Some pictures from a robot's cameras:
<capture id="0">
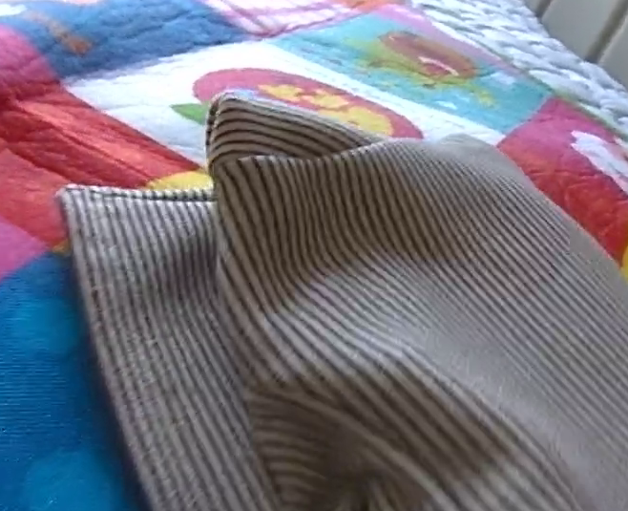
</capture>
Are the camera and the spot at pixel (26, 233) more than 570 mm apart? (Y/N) N.
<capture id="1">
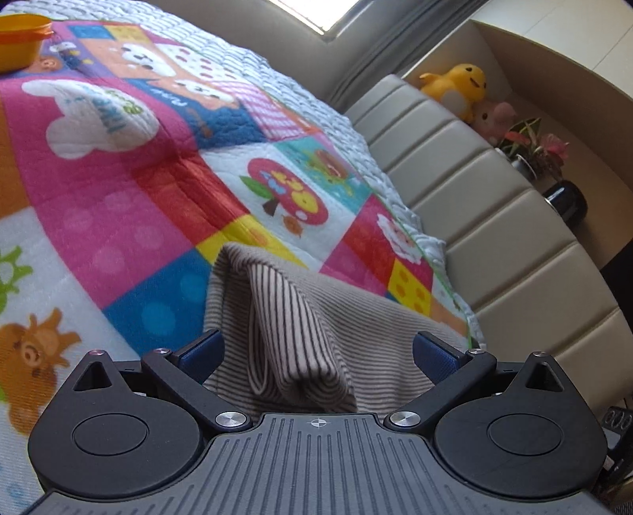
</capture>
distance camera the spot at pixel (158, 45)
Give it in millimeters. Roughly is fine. Roughly 431 mm from the viewpoint.
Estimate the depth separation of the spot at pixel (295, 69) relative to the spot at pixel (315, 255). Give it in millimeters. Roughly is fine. Depth difference is 1398 mm.
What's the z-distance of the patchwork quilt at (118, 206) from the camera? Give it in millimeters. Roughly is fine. Maybe 186 mm.
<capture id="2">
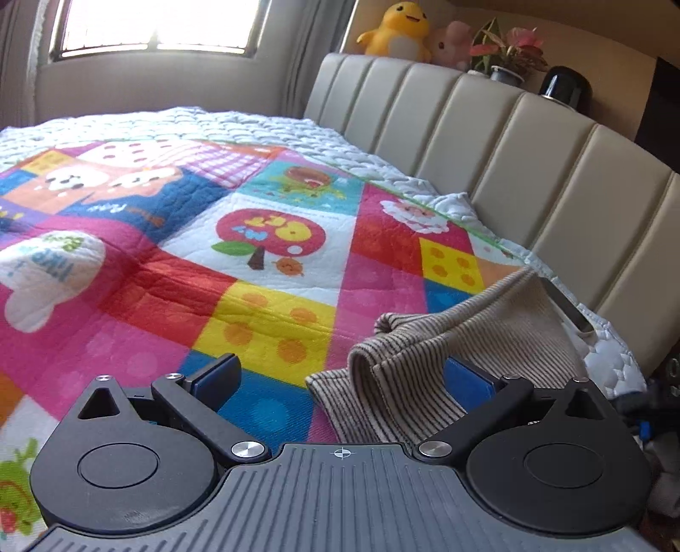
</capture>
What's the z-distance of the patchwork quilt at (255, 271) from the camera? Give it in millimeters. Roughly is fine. Looks like 301 mm.
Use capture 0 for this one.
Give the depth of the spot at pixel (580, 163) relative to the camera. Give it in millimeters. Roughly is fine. Roughly 454 mm.
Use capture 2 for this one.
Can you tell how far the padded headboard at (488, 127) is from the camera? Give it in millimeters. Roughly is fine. Approximately 598 mm.
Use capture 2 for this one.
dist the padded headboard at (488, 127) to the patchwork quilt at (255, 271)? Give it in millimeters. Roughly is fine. Around 610 mm, point to point.
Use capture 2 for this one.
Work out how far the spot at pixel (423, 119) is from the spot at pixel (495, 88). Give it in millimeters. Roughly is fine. They're about 218 mm apart.
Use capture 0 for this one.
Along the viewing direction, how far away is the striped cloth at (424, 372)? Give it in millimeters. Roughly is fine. I'd estimate 171 mm.
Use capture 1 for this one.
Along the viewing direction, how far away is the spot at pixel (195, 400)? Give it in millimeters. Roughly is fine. About 67 mm.
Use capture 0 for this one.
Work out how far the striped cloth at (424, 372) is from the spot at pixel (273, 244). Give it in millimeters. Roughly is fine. 61 mm
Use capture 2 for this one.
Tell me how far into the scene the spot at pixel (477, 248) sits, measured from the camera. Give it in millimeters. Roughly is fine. Looks like 475 mm.
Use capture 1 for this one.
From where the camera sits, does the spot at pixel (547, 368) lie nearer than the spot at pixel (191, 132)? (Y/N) Y.
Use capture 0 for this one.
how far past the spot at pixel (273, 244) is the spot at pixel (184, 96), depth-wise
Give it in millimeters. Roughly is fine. Around 162 mm deeper.
